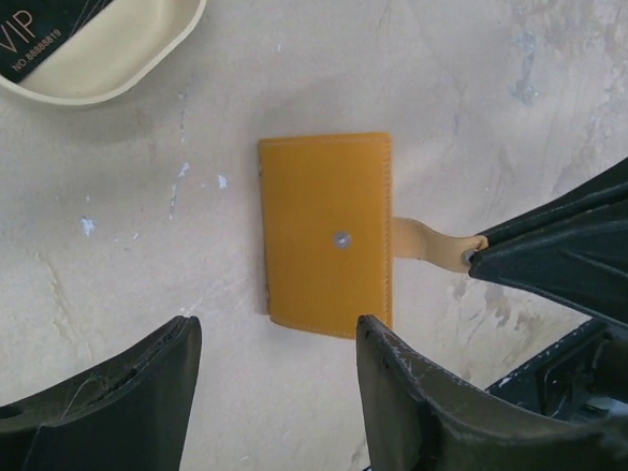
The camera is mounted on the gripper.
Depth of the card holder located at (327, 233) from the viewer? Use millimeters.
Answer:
235
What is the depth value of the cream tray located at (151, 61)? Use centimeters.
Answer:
18.3
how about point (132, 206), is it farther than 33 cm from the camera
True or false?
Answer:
False
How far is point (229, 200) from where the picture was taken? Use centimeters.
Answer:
25.2
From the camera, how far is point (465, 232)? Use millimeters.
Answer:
364
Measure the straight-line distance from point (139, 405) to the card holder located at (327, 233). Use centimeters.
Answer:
15.6
